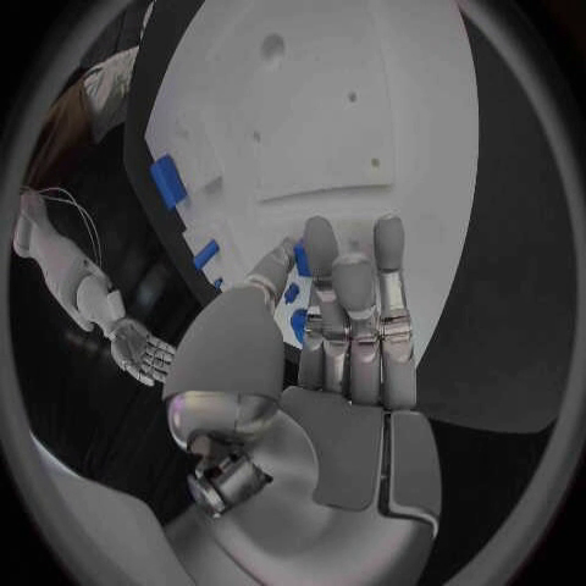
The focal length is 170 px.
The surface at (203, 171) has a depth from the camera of 5 inches.
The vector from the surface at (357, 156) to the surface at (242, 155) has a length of 4 inches.
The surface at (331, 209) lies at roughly 4 inches from the camera.
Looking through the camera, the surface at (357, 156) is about 3 inches away.
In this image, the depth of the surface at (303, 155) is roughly 4 inches.
